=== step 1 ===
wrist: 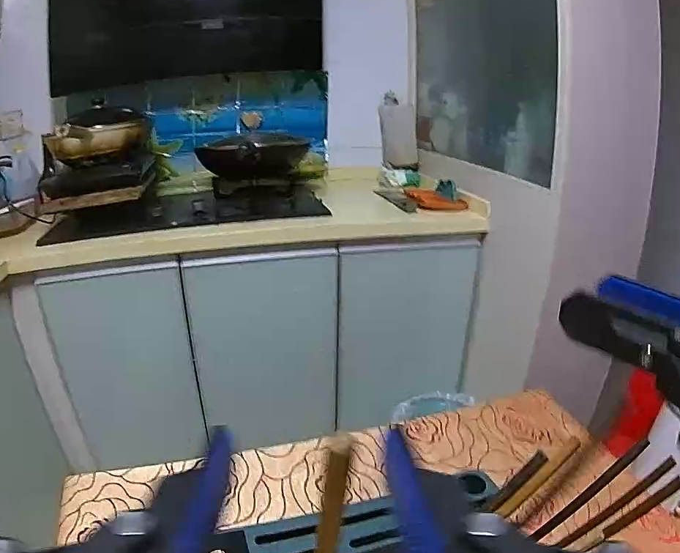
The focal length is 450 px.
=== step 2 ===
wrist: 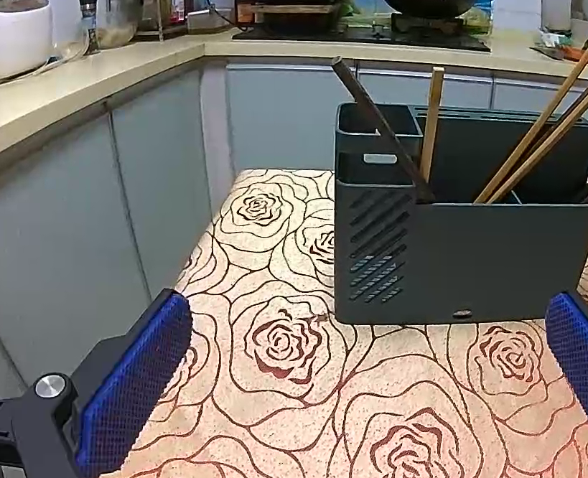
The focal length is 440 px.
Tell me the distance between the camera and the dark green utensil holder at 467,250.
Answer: About 30.8 cm.
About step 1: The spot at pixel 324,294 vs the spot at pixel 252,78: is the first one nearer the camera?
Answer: Yes.
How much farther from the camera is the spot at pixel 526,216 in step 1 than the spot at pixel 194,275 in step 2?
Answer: 53.6 cm.
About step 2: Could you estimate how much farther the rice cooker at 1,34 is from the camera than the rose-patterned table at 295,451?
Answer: About 49.5 cm.
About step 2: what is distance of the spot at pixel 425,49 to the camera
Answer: About 103.0 cm.
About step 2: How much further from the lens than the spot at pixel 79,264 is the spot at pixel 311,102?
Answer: About 39.2 cm.
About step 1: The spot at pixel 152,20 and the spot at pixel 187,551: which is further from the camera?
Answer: The spot at pixel 152,20.
